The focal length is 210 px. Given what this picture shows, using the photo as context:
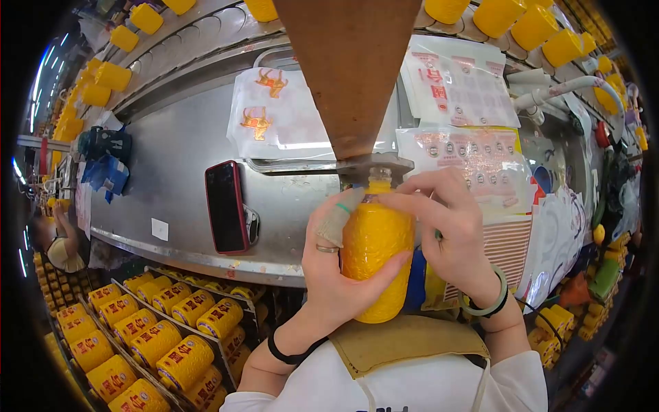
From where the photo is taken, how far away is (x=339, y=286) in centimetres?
19.1

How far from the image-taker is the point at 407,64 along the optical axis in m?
0.31

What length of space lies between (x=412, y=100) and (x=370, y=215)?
0.24 m

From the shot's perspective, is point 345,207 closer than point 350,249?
Yes

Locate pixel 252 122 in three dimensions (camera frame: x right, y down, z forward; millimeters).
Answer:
(-150, -137, 341)

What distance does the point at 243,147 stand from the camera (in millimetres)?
348

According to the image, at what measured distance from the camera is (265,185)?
1.198ft

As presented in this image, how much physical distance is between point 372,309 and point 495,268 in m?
0.17

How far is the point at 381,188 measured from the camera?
235mm

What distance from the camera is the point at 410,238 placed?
0.708 ft

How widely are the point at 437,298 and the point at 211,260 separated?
0.45 m

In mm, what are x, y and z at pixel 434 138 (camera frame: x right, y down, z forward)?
(164, -102, 317)

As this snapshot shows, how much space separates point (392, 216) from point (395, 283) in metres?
0.08

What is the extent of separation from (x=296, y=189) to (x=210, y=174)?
0.586 ft

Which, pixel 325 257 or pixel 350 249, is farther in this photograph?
pixel 350 249

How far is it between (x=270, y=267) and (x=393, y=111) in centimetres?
35.4

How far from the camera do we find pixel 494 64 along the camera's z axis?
299 mm

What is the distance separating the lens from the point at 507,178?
31.4 cm

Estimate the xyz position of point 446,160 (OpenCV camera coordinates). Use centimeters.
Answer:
(18.6, -6.5, 31.9)

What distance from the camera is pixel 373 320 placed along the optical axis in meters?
0.23
